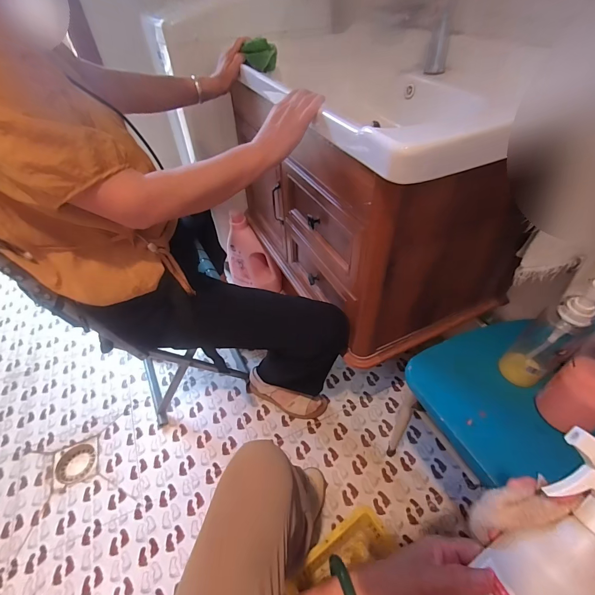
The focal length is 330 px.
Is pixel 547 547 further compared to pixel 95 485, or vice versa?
pixel 95 485

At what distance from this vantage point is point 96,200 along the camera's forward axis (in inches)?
17.19

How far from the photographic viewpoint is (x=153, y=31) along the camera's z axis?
96.6 centimetres

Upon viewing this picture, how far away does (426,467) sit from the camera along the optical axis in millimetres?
878

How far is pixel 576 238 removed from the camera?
0.519 m

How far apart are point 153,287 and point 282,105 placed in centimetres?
38.3

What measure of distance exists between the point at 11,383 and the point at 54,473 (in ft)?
1.338

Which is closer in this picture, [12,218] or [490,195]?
[12,218]

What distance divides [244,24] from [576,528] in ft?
3.826

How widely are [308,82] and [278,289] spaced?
722 mm

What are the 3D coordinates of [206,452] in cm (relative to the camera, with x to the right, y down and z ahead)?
(-25.9, 43.9, 93.7)

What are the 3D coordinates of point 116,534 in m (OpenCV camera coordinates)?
(-0.442, 0.577, 0.803)

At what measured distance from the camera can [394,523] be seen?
0.797m

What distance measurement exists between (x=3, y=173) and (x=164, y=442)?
803mm

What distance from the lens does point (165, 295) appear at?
62.7 cm

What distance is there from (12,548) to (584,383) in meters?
1.242

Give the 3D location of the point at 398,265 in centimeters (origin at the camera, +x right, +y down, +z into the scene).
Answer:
(17.6, -5.7, 57.8)

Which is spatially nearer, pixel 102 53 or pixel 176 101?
pixel 176 101

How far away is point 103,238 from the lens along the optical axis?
1.769ft

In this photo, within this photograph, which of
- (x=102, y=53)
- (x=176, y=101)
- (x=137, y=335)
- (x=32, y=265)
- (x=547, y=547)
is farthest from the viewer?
(x=102, y=53)

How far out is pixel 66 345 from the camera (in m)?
1.237

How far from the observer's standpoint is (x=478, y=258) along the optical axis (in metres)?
0.698

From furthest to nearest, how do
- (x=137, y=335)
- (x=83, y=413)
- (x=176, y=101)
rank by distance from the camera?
(x=83, y=413) > (x=176, y=101) > (x=137, y=335)
